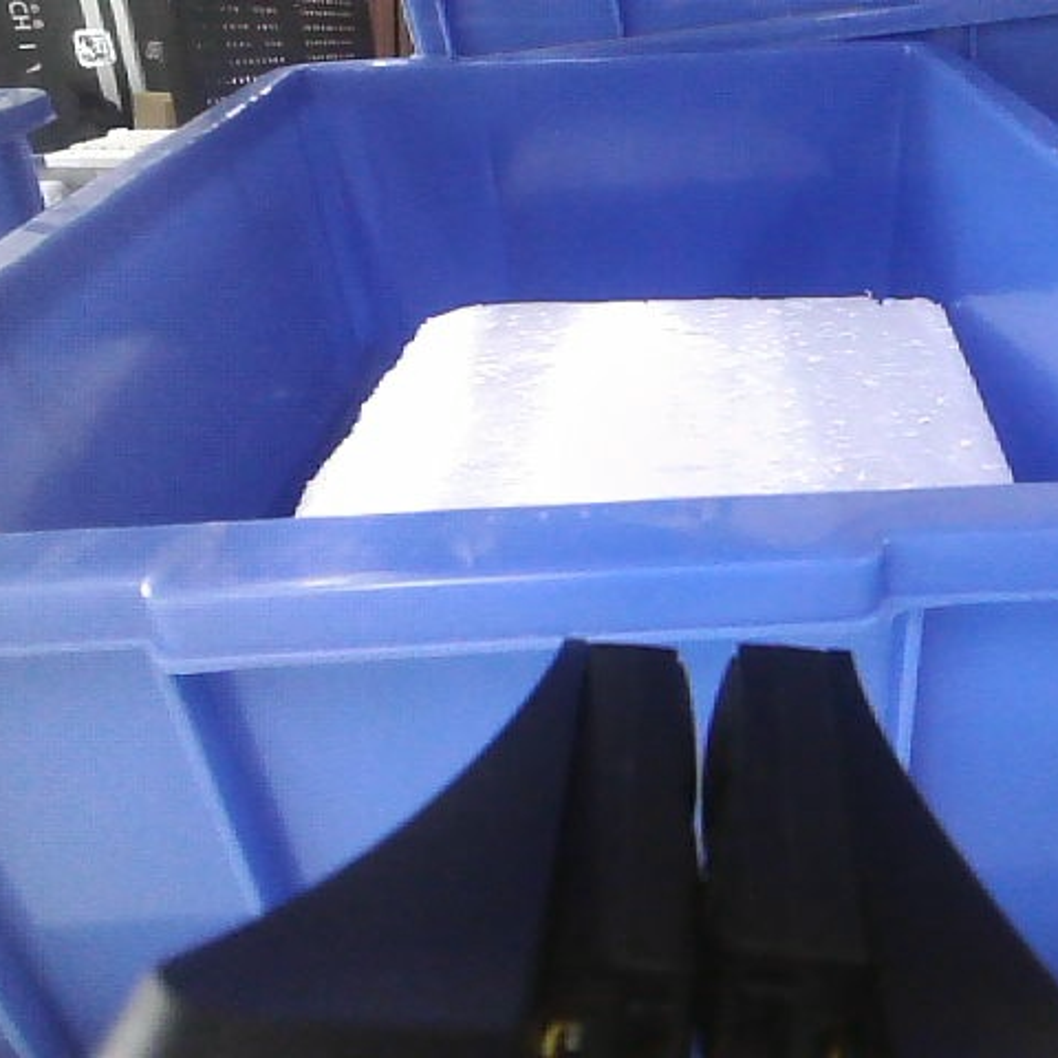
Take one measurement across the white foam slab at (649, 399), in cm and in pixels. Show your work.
True span ≈ 24.1 cm
Endpoints: (362, 412), (974, 385)
Span in the image = √((974 - 362)² + (412 - 385)²) = 613 px
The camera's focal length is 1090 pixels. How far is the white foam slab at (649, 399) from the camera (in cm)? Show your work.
Distance from the camera = focal length · true span / span in the image = 1090 · 24.1 / 613 = 42.9 cm
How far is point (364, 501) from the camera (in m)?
0.368
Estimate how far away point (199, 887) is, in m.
0.233
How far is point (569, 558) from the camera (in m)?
0.175
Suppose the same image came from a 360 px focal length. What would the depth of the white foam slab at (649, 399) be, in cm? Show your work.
Distance from the camera = focal length · true span / span in the image = 360 · 24.1 / 613 = 14.2 cm
